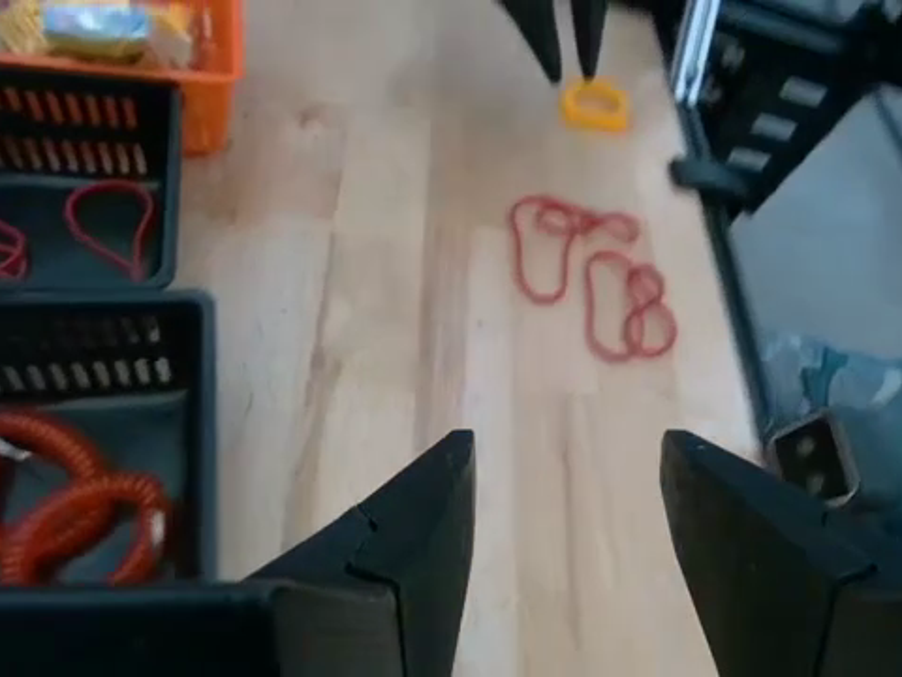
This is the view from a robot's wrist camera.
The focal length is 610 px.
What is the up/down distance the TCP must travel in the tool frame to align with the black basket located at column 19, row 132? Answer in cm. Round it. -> up 5 cm
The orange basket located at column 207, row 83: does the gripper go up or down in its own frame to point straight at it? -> up
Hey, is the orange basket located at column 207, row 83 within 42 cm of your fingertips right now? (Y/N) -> Y
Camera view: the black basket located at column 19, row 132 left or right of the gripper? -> left
